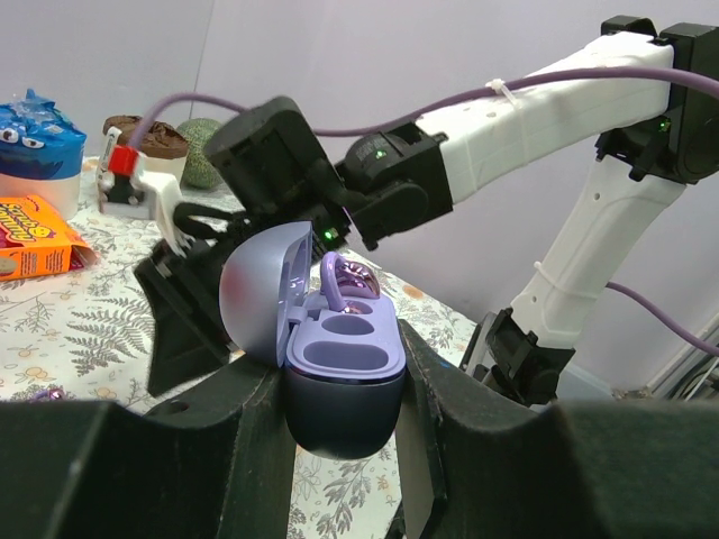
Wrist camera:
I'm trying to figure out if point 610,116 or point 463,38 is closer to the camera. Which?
point 610,116
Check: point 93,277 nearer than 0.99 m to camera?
yes
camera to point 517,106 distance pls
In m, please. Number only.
0.309
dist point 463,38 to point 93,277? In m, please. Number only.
0.637
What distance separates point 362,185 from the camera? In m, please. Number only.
0.311
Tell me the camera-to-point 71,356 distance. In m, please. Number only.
0.404
